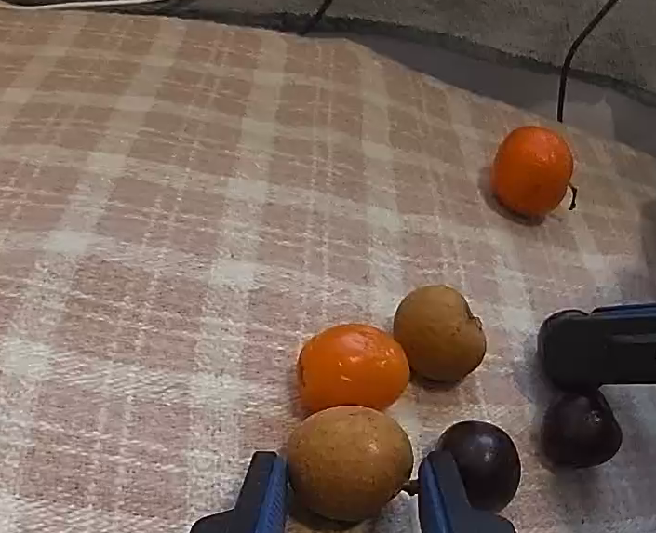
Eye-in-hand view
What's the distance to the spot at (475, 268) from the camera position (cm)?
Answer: 19.7
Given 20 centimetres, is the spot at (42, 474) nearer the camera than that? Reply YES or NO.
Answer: YES
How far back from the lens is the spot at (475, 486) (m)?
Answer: 0.125
